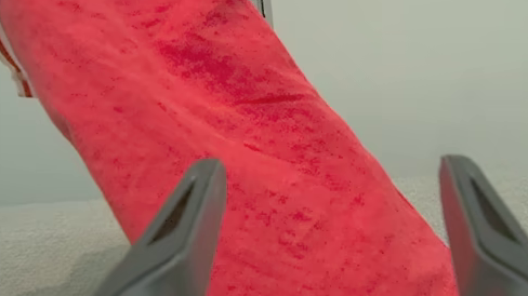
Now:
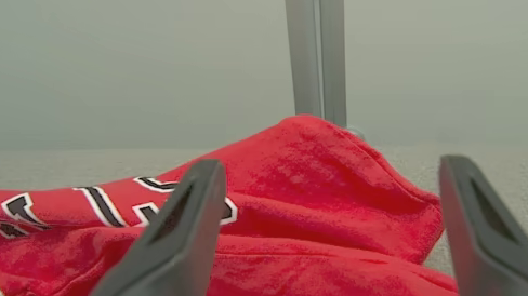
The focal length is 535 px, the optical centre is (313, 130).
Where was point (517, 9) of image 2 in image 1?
[436, 47]
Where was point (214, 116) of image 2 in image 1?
hidden
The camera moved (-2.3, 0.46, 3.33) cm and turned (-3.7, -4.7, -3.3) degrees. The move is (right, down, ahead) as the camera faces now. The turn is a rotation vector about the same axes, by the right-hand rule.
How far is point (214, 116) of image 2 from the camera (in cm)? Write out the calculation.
Match in image 1: hidden, so can't triangulate
Estimated depth ≈ 76.3 cm
